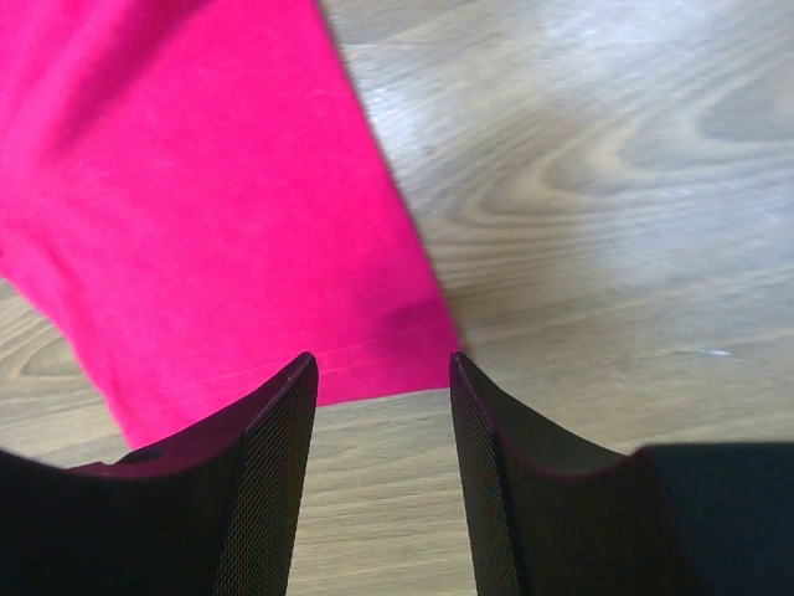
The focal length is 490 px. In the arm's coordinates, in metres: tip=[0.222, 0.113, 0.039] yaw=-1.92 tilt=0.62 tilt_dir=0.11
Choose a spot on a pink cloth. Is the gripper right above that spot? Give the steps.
Pink cloth: pixel (205, 222)
Where the gripper would land: (406, 332)
Gap right in the image ~ -0.077 m
Gap up in the image ~ 0.037 m
Image right, in the arm's axes = (cos(yaw), sin(yaw)) = (cos(-1.92), sin(-1.92)) = (-0.342, -0.940)
Image up, in the arm's axes = (-sin(yaw), cos(yaw)) = (0.940, -0.342)
Move = gap right * image right + gap up * image up = -0.077 * (-0.342, -0.940) + 0.037 * (0.940, -0.342) = (0.061, 0.060) m
New position = tip + move = (0.222, 0.113) + (0.061, 0.060) = (0.283, 0.173) m
Length of the move = sqrt(0.061**2 + 0.060**2) = 0.086 m
Lined up (within 0.02 m)? 0.086 >= 0.02, so no
